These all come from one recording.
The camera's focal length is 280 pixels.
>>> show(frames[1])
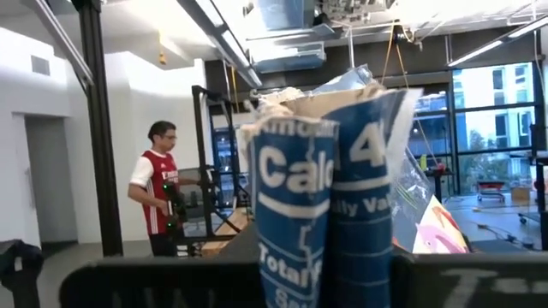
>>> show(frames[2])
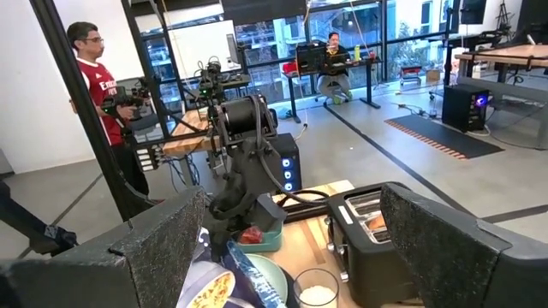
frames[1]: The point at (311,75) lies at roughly 10.7 feet from the camera.
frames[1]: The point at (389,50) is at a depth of 10.0 feet.
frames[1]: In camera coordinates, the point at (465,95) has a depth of 9.4 feet.
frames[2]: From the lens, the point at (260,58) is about 14.2 feet away.
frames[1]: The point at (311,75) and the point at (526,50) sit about 7.1 feet from each other.
